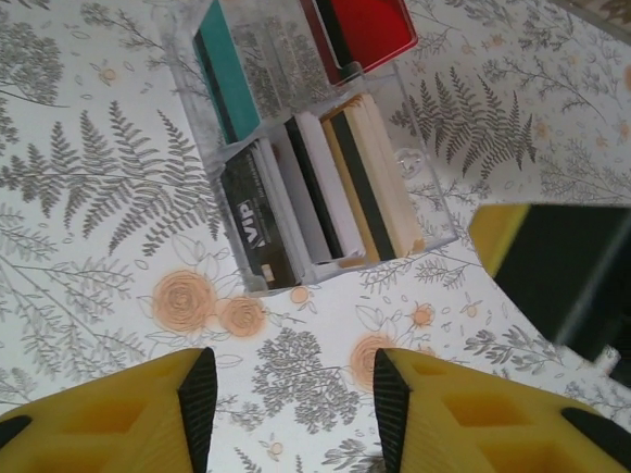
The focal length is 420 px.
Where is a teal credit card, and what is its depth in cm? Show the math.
Pixel: (214, 48)
Endpoints: (204, 17), (245, 137)
Apparent span = √((245 − 204)² + (137 − 17)²) = 127 px
Physical span ≈ 8.6 cm
Distance from the camera = focal length × physical span / apparent span = 420 × 8.6 / 127 = 28.4 cm
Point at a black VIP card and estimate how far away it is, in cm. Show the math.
Pixel: (241, 179)
Endpoints: (236, 154), (277, 287)
Apparent span = √((277 − 236)² + (287 − 154)²) = 139 px
Physical span ≈ 8.7 cm
Distance from the camera = focal length × physical span / apparent span = 420 × 8.7 / 139 = 26.3 cm
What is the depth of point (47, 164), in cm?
26.4
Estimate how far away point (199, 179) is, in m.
0.293
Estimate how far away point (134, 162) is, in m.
0.281
